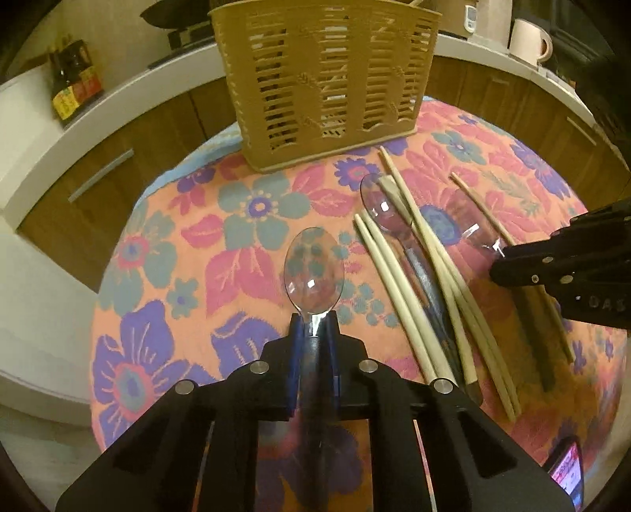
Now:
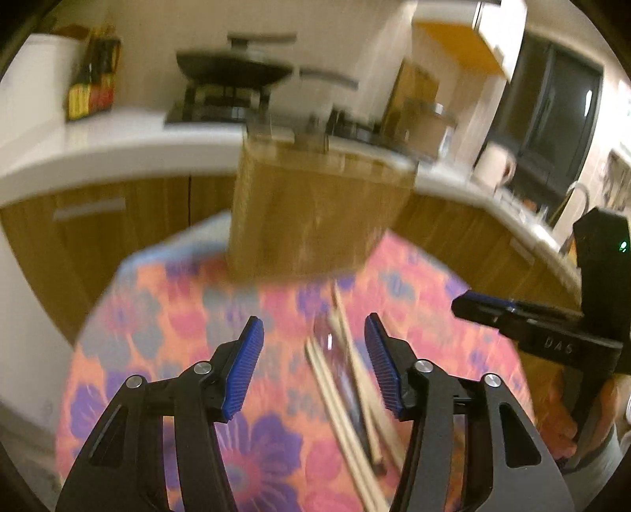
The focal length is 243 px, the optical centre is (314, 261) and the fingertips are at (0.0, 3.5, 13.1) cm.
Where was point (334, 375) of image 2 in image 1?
[398, 251]
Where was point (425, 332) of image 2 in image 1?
[506, 196]
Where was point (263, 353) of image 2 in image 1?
[298, 244]
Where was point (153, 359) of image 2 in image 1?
[166, 287]
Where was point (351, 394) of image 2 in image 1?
[426, 274]
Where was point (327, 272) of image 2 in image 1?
[368, 140]
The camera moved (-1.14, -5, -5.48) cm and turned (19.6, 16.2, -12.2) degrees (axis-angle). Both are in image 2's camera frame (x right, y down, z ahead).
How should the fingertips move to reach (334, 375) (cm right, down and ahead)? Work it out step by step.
In image 1: (398, 251)
Lens distortion: too large to triangulate
Depth by eye ~ 20.6 cm
Right of the camera ~ 1.8 cm
Down from the camera ~ 10.5 cm
Offset = (right, down, depth) - fingertips = (1.8, 10.5, 20.6) - (0.0, 3.5, 13.1) = (1.8, 7.0, 7.5) cm
Between the fingers? no
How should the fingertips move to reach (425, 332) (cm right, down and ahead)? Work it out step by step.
In image 1: (506, 196)
Lens distortion: too large to triangulate
Depth by eye ~ 28.2 cm
Right of the camera ~ 14.4 cm
Down from the camera ~ 9.2 cm
Offset = (right, down, depth) - fingertips = (14.4, 9.2, 28.2) - (0.0, 3.5, 13.1) = (14.4, 5.7, 15.1) cm
Between the fingers? no
